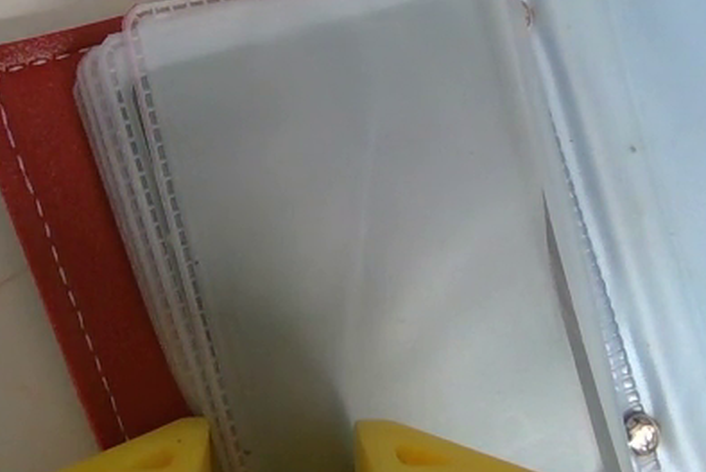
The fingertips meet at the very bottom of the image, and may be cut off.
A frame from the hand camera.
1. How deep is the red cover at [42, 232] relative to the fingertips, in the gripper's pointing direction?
approximately 1.0 cm
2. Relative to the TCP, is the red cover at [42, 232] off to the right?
no
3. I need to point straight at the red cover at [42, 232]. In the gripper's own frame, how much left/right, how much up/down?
3.1 cm left, 2.9 cm up
